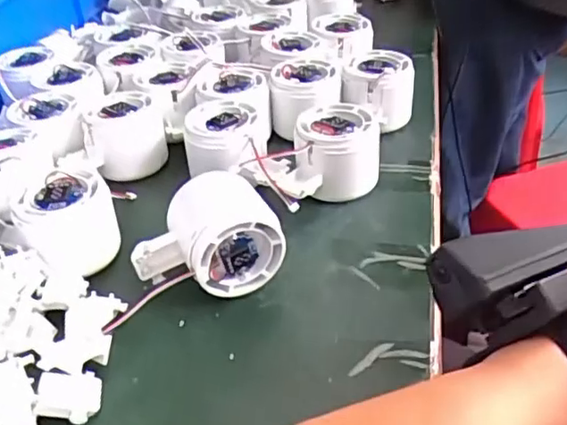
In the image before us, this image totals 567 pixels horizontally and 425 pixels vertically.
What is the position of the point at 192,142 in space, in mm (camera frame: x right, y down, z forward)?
(-63, -49, 432)

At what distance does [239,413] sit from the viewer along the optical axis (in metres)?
0.31

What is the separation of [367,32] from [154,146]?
233 millimetres

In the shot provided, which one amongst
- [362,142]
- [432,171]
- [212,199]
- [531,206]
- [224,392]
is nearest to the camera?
[224,392]

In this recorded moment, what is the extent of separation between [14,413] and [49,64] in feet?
1.09

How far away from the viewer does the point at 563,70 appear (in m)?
1.88

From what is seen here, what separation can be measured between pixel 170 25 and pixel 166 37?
0.10 meters

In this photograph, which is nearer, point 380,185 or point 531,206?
point 380,185

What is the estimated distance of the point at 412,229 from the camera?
0.41 m

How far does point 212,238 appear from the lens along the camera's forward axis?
339 mm

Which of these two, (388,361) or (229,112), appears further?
(229,112)

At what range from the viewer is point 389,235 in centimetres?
40.7

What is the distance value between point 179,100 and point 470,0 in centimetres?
48.2

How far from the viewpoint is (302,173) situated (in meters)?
0.43

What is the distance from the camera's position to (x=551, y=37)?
78.4 cm

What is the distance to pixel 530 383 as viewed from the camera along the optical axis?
0.23m

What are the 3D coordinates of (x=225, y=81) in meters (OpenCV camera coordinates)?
(-0.046, -0.104, 0.497)

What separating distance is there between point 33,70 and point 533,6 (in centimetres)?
55.4

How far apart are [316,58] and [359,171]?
14.1 cm

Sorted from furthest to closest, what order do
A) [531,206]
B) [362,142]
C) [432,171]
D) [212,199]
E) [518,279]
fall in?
[531,206] → [432,171] → [362,142] → [212,199] → [518,279]

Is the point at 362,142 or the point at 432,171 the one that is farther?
the point at 432,171

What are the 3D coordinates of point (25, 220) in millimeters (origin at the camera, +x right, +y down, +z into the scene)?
(-150, 4, 360)

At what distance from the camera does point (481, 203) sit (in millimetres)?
917
